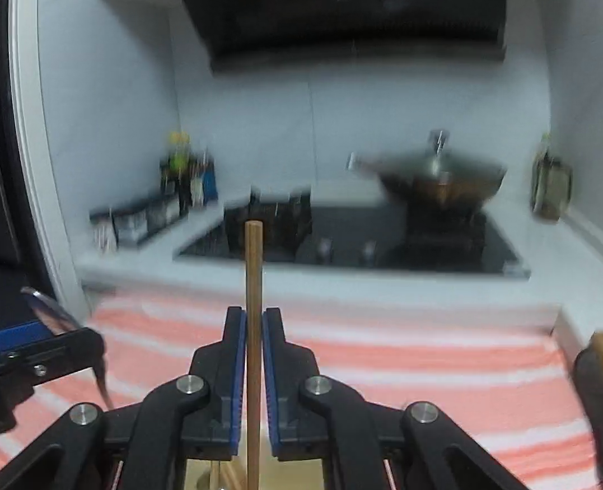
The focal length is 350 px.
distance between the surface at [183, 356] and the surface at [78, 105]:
26 in
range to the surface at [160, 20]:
36 in
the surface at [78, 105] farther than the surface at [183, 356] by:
7 in
